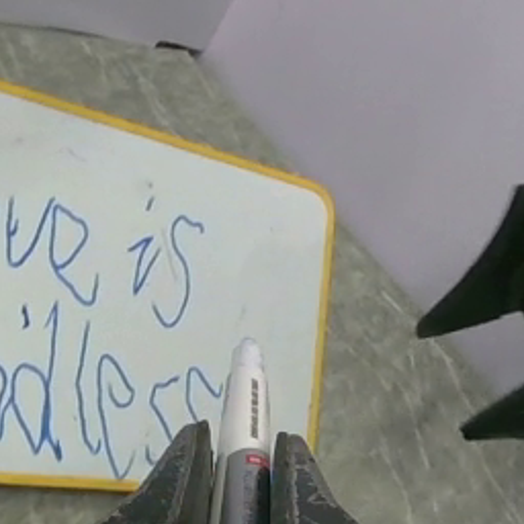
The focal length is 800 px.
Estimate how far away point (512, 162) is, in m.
0.813
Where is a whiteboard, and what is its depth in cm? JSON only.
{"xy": [48, 271], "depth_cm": 43.8}
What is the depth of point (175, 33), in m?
0.956
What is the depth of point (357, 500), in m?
0.599
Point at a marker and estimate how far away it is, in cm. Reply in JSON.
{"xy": [248, 451], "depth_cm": 13.0}
